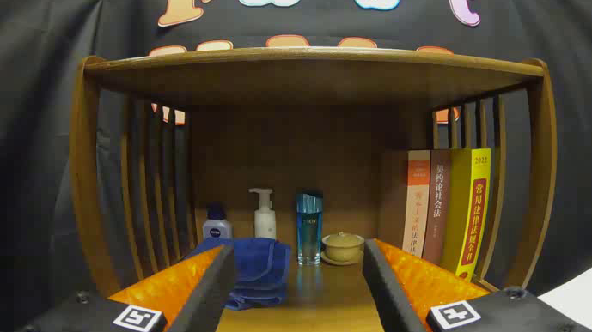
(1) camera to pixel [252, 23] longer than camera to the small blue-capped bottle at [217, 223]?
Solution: Yes.
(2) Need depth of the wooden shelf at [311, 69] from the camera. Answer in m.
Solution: Approx. 0.295 m.
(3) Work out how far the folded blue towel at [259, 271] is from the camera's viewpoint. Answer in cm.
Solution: Approx. 42.6 cm.
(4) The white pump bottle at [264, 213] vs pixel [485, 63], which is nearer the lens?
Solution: Pixel [485, 63].
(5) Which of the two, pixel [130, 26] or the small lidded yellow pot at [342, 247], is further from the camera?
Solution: Pixel [130, 26].
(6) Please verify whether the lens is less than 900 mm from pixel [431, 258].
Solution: Yes.
